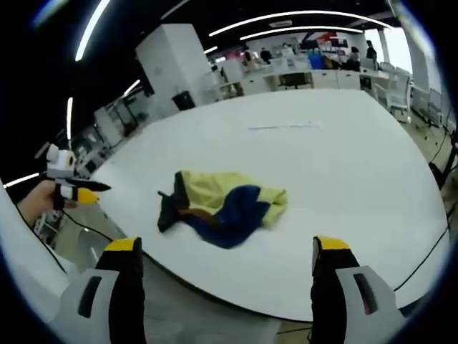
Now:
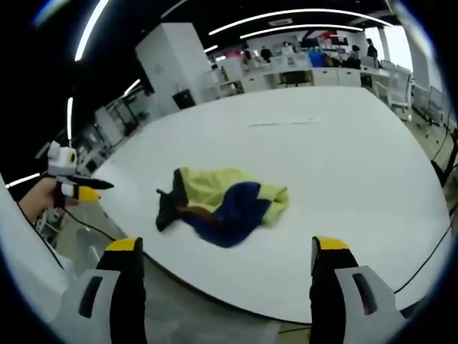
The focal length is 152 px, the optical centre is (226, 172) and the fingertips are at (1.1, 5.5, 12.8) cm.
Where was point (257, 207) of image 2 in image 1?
[257, 210]
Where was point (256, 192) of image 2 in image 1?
[256, 195]
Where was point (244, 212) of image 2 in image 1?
[244, 214]
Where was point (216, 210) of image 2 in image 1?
[217, 212]
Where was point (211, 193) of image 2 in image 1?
[212, 197]
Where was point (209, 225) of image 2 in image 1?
[210, 227]
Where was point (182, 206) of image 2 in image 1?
[183, 208]
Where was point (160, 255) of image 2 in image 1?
[162, 256]
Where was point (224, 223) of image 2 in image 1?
[225, 225]
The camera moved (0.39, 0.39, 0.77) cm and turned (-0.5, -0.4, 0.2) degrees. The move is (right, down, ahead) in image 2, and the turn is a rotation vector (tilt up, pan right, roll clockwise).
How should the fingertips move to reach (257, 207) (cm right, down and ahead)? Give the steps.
Match in image 1: (257, 210)
Lens distortion: small
Corrected for the turn = (257, 210) rotated by (0.5, 0.4, -0.2) degrees = (258, 209)
Disparity in y = 209 - 207 = 2 px, too small to triangulate
Depth by eye ≈ 27.0 cm
Right of the camera ≈ 5.8 cm
Down from the camera ≈ 6.5 cm
Offset = (right, down, depth) - fingertips = (5.8, 6.5, 27.0) - (1.1, 5.5, 12.8) = (4.7, 1.0, 14.2) cm
Is that point where the fingertips would close? no
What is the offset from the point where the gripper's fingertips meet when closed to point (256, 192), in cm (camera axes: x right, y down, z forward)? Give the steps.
Match in image 1: (256, 195)
Lens distortion: small
Corrected for the turn = (256, 195) rotated by (0.5, 0.4, -0.2) degrees = (257, 194)
Disparity in y = 194 - 192 = 2 px, too small to triangulate
Depth by eye ≈ 26.7 cm
Right of the camera ≈ 5.4 cm
Down from the camera ≈ 3.6 cm
Offset = (right, down, depth) - fingertips = (5.4, 3.6, 26.7) - (1.1, 5.5, 12.8) = (4.3, -1.9, 13.9) cm
Is that point where the fingertips would close? no
